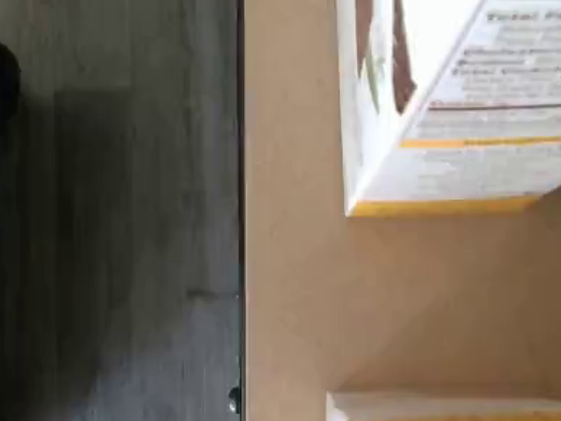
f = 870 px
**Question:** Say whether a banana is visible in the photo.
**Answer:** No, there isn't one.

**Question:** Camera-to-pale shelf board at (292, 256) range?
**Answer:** approx. 10.2 in

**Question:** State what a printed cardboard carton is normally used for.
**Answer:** It is normally used to package and protect a product for storage and sale.

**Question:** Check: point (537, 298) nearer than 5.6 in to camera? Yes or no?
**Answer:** no

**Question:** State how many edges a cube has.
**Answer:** A cube has twelve edges.

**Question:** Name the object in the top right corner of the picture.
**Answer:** It is a white printed carton with a yellow-orange band along its edge.

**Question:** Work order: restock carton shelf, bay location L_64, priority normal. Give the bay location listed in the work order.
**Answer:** The bay location is L_64.

